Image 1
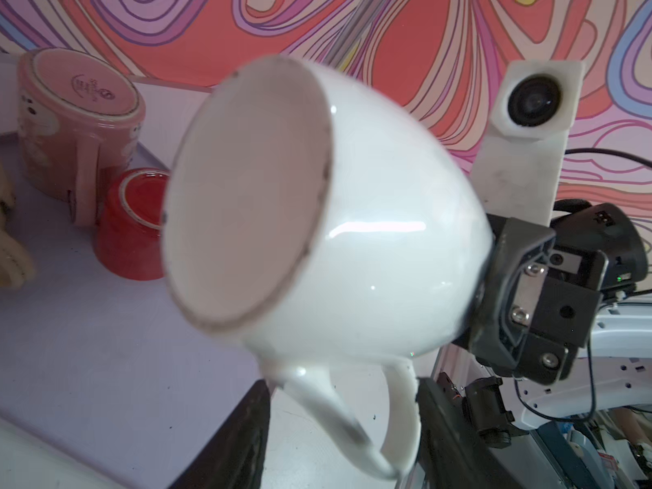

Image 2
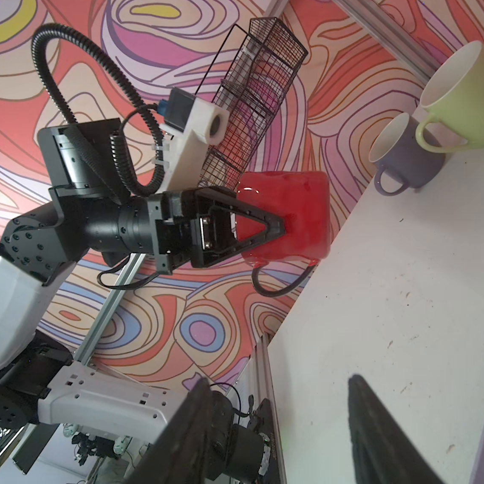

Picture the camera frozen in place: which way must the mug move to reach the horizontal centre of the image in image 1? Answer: Right.
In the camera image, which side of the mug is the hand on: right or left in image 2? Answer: Left.
